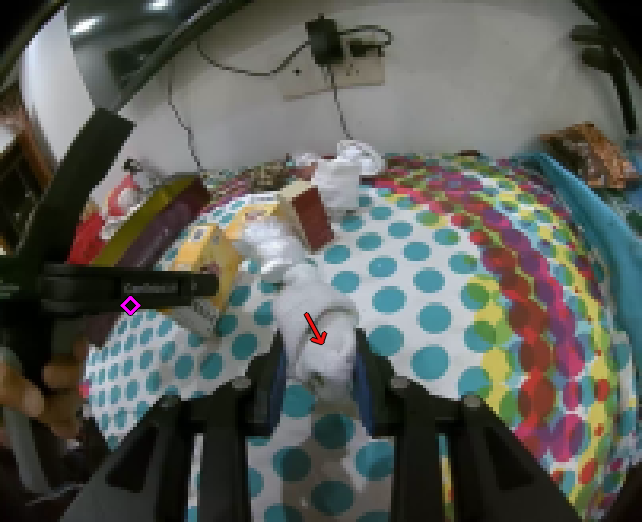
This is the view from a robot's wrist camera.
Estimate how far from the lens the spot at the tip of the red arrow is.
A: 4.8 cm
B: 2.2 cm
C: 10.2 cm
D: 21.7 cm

C

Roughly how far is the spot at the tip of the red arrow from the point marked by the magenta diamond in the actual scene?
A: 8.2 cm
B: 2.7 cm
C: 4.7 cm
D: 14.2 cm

A

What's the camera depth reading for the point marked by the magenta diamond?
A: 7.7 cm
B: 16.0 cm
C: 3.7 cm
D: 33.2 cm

A

